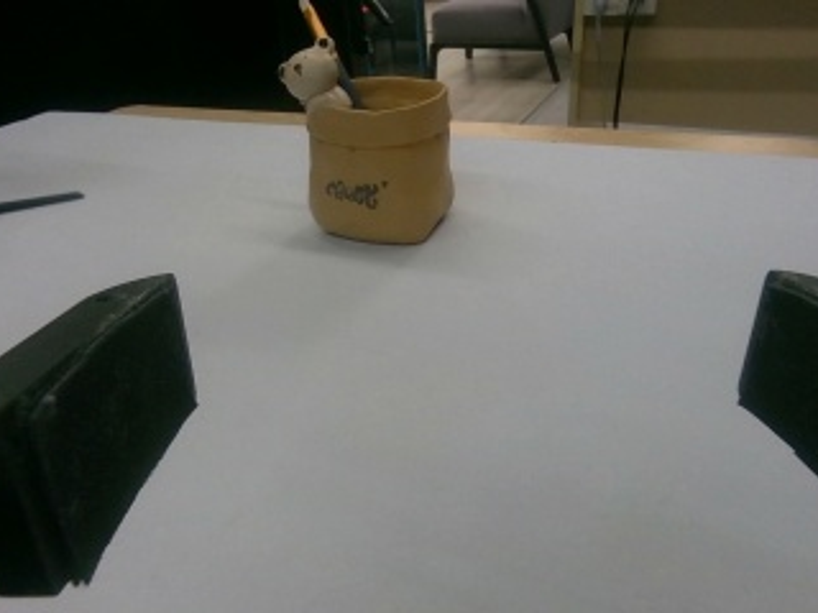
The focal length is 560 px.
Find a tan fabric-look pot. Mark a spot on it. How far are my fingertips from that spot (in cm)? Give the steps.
Where the fingertips would meet: at (470, 338), depth ~ 11.2 cm
Tan fabric-look pot: at (379, 144), depth ~ 28.2 cm
Forward = object depth - fingertip depth = 28.2 - 11.2 = 17.0 cm
Right of the fingertips ~ -3.2 cm
Down from the fingertips ~ -8.9 cm
Distance = sqrt(forward**2 + right**2 + down**2) = sqrt(17.0**2 + (-3.2)**2 + (-8.9)**2) = 19.5 cm
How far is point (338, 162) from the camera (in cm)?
29.5
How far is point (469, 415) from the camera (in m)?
0.206
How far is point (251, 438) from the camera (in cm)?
20.6
